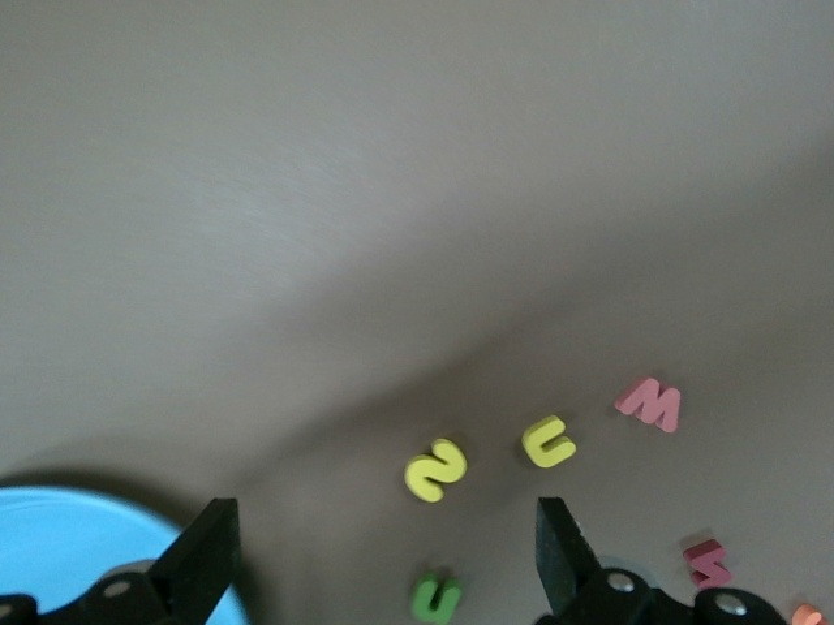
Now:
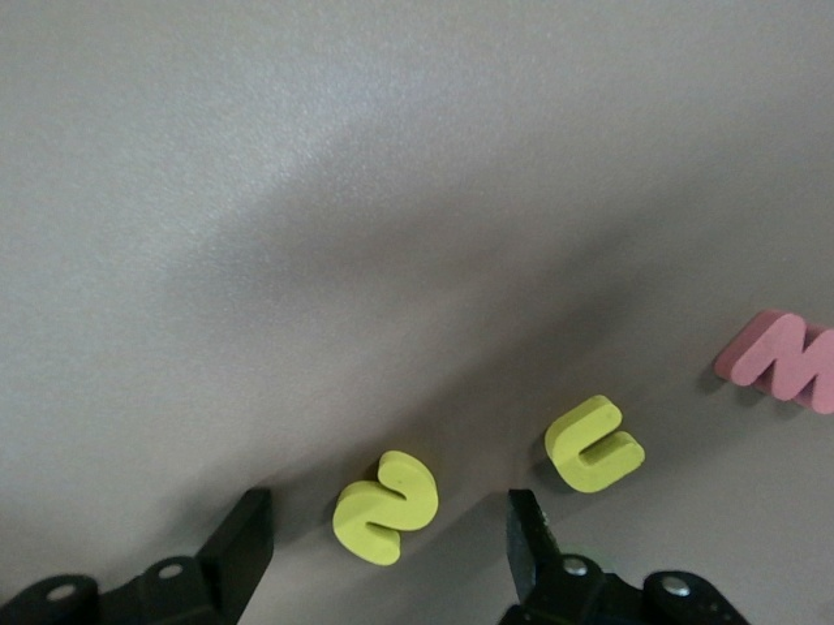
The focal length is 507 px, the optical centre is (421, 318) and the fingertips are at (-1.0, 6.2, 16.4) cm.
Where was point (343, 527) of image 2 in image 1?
[411, 479]
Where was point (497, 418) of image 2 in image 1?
[497, 423]
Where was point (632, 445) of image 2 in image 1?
[569, 443]
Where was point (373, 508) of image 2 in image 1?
[429, 469]
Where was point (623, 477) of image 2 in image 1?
[563, 460]
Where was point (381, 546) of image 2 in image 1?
[431, 490]
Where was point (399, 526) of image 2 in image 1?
[443, 480]
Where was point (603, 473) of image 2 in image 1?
[553, 457]
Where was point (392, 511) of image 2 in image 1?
[440, 471]
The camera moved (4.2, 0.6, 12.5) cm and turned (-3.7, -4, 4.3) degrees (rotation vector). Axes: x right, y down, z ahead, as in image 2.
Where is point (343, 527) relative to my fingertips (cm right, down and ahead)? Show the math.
In image 1: (411, 479)
Lens distortion: small
With the camera's turn undone = (411, 479) rotated by (3.7, 4, -4.3) degrees = (457, 443)
Disparity in x = 457 − 343 = 114 px
Pixels from centre = 457 − 421 = 36 px
Depth = (focal length × move right − pixels from centre × move ahead) ÷ disparity = (507 × 4.2 − 36 × 12.5) ÷ 114 = (2129.4 − 450) ÷ 114 = 1679.4 ÷ 114 = 14.7 cm
Right of the camera = (x − centre x) × depth ÷ focal length = (343 − 421) × 14.7 ÷ 507 = -2.3 cm
Down from the camera = (y − centre y) × depth ÷ focal length = (527 − 318) × 14.7 ÷ 507 = 6.1 cm
Offset = (right, down, depth) − fingertips = (-2.3, 6.1, 14.7) − (-1.0, 6.2, 16.4) = (-1.3, -0.1, -1.7) cm
Between the fingers? yes
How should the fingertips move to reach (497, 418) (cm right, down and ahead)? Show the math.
In image 1: (497, 423)
Lens distortion: small
With the camera's turn undone = (497, 423) rotated by (3.7, 4, -4.3) degrees = (539, 383)
Disparity in x = 539 − 497 = 42 px
Pixels from centre = 539 − 421 = 118 px
Depth = (focal length × move right − pixels from centre × move ahead) ÷ disparity = (507 × 4.2 − 118 × 12.5) ÷ 42 = (2129.4 − 1475) ÷ 42 = 654.4 ÷ 42 = 15.6 cm
Right of the camera = (x − centre x) × depth ÷ focal length = (497 − 421) × 15.6 ÷ 507 = 2.3 cm
Down from the camera = (y − centre y) × depth ÷ focal length = (418 − 318) × 15.6 ÷ 507 = 3.1 cm
Offset = (right, down, depth) − fingertips = (2.3, 3.1, 15.6) − (-1.0, 6.2, 16.4) = (3.3, -3.1, -0.8) cm
Between the fingers? no
